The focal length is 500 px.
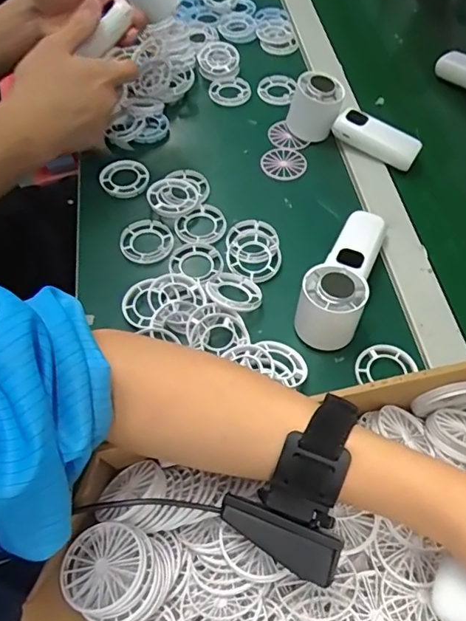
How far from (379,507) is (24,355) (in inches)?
7.38

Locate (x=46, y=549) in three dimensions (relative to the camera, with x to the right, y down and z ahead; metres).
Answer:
(-0.088, 0.112, 0.233)

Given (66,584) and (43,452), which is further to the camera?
(66,584)

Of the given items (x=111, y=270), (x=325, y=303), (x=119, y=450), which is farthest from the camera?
(x=111, y=270)

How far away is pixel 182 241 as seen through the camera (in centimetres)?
50.2

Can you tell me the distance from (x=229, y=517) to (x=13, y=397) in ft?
0.47

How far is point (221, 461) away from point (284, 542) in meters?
0.06

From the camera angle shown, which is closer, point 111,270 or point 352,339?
point 352,339

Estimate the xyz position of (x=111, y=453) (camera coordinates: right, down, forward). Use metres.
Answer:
(-0.076, 0.089, 0.311)

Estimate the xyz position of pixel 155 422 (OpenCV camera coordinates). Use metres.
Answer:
(-0.041, 0.060, 0.266)

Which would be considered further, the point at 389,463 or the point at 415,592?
the point at 415,592

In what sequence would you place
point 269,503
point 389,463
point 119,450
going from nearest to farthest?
1. point 389,463
2. point 269,503
3. point 119,450

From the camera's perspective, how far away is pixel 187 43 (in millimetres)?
677

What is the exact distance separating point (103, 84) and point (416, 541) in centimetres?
47.6

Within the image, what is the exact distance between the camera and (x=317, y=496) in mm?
259

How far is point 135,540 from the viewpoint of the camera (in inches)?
11.95

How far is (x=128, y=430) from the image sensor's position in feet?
0.92

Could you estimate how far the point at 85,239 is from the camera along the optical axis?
595 millimetres

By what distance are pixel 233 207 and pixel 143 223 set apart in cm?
10.0

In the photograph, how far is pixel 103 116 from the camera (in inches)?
20.61

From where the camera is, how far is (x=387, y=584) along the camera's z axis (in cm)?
30.4

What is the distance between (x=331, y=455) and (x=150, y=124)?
1.583ft

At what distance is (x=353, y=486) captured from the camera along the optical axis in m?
0.25
